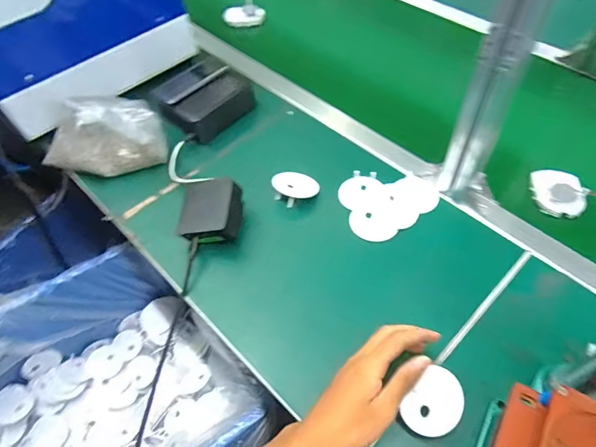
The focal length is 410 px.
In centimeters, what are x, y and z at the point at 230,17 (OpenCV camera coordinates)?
(-13.6, -42.0, 86.7)

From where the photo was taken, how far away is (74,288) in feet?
2.354

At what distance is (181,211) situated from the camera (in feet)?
1.776

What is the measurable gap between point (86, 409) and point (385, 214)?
0.681m

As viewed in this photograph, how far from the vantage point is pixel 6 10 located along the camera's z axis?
1.809 feet

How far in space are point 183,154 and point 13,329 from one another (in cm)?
39.8

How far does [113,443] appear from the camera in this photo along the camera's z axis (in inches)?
28.76

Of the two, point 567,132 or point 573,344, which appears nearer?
point 573,344

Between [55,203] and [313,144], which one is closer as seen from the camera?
[313,144]

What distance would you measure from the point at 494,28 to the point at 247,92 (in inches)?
15.73

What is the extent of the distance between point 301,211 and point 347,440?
308 millimetres

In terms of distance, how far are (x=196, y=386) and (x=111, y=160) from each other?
0.431m

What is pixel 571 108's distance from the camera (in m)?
0.808

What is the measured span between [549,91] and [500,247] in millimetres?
514

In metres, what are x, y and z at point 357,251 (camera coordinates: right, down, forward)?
(0.081, 0.037, 0.534)

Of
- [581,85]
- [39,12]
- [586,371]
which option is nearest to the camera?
[586,371]

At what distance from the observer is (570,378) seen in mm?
343

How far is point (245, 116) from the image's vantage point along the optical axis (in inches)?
26.53

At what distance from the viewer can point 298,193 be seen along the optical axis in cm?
56.7

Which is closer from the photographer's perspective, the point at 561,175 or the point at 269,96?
the point at 561,175

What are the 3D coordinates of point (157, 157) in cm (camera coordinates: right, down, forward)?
(-21.1, -9.8, 63.7)

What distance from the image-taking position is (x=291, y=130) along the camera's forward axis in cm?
67.3

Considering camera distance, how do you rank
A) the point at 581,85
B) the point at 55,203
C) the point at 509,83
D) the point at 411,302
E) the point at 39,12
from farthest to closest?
the point at 55,203
the point at 581,85
the point at 39,12
the point at 411,302
the point at 509,83
